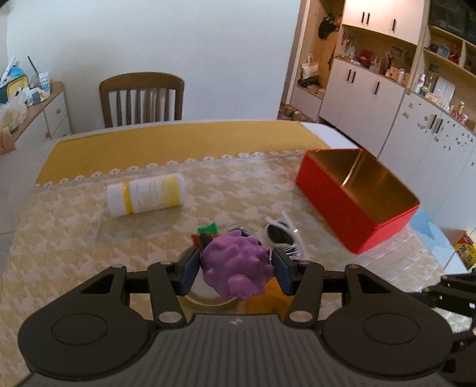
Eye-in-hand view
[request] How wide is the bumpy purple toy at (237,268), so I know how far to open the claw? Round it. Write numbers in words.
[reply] four centimetres
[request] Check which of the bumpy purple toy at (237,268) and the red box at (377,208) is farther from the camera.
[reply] the red box
